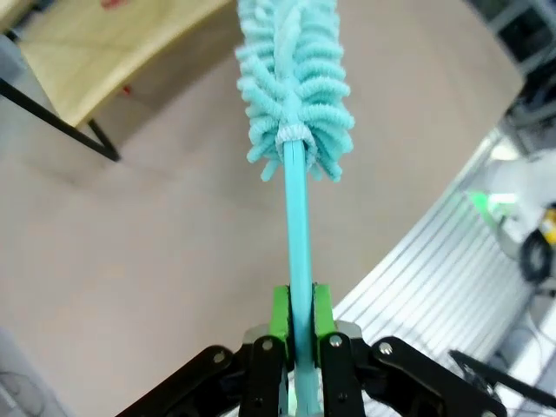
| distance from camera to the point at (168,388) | 81 mm |
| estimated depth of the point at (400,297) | 636 mm |
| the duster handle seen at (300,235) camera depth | 137 mm |
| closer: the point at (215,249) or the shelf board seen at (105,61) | the shelf board seen at (105,61) |
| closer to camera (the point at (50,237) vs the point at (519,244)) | the point at (50,237) |
